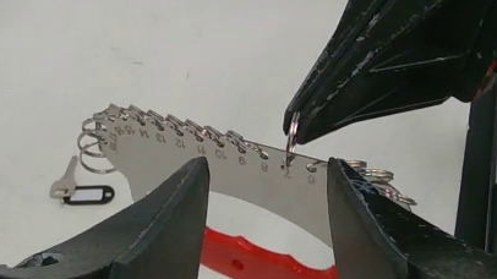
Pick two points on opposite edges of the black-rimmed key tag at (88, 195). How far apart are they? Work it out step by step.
True span ≈ 4.1 cm
Edge pixels: (71, 195), (114, 195)
Apparent span = 114 - 71 = 43 px
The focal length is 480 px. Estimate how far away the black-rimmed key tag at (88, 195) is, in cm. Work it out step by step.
Depth = focal length · true span / apparent span = 480 · 4.1 / 43 = 45.8 cm
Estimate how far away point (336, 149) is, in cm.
54.3
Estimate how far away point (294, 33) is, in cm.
68.5
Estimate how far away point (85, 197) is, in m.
0.465
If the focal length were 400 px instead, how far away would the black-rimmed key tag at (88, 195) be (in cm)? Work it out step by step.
Depth = focal length · true span / apparent span = 400 · 4.1 / 43 = 38.1 cm
